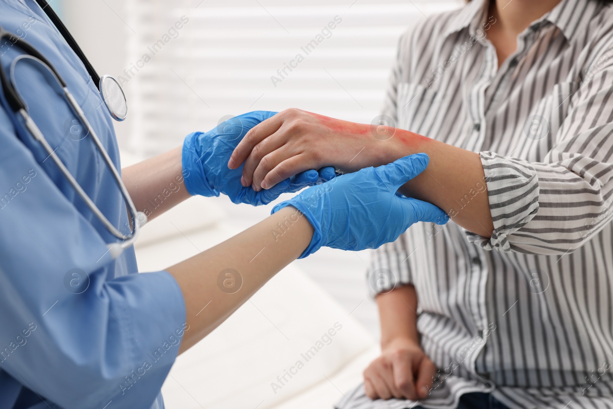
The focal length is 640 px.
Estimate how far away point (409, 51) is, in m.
0.973
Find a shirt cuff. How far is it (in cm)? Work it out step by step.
Pixel: (507, 198)
Edges: (499, 249), (514, 159)
Apparent size = sqrt((514 - 499)**2 + (249 - 159)**2) = 91 px
Real size ~ 10.1 cm
Distance from the camera = focal length * real size / apparent size = 640 * 10.1 / 91 = 71.0 cm
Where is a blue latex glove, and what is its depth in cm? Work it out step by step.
Pixel: (364, 207)
Edges: (272, 212), (435, 206)
Apparent size = sqrt((435 - 272)**2 + (212 - 206)**2) = 163 px
Real size ~ 17.4 cm
Distance from the camera = focal length * real size / apparent size = 640 * 17.4 / 163 = 68.3 cm
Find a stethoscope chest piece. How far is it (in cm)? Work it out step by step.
Pixel: (113, 97)
Edges: (104, 75), (122, 119)
Apparent size = sqrt((122 - 104)**2 + (119 - 75)**2) = 48 px
Real size ~ 4.9 cm
Distance from the camera = focal length * real size / apparent size = 640 * 4.9 / 48 = 65.3 cm
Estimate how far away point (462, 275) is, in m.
0.857
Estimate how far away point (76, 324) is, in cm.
50.0
